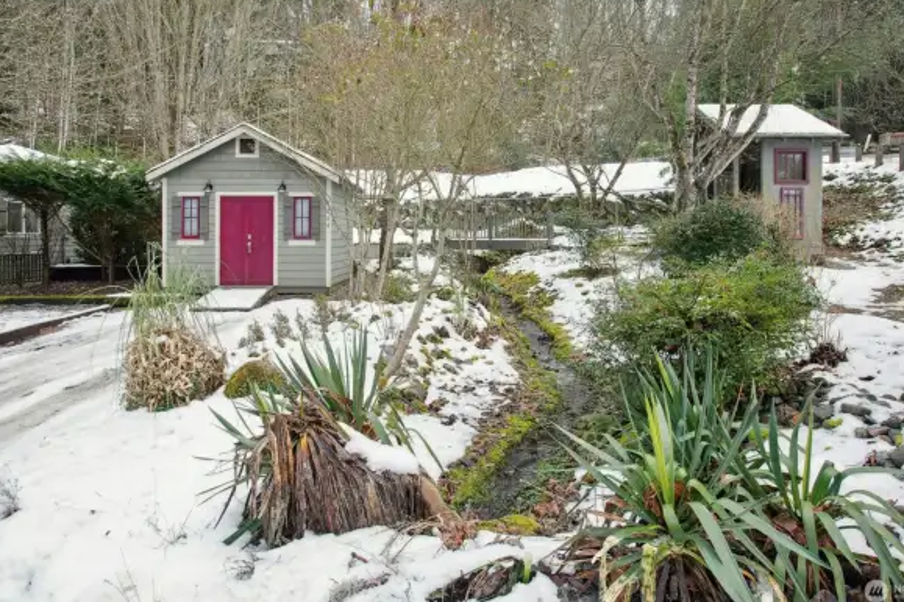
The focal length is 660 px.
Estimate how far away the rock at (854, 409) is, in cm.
556.8
